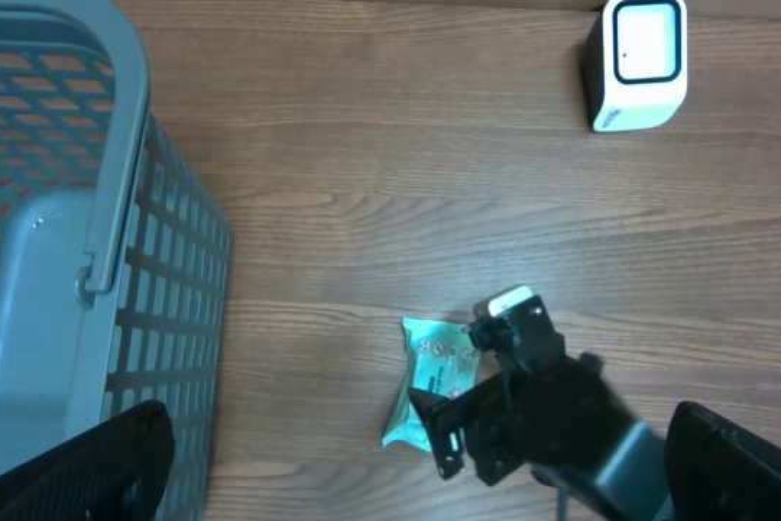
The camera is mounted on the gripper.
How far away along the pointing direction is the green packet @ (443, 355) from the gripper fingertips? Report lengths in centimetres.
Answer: 31.2 cm.
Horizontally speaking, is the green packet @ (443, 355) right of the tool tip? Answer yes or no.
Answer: Yes.
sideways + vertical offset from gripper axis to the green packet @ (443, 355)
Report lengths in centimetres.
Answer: 3.1 cm right / 22.0 cm down.
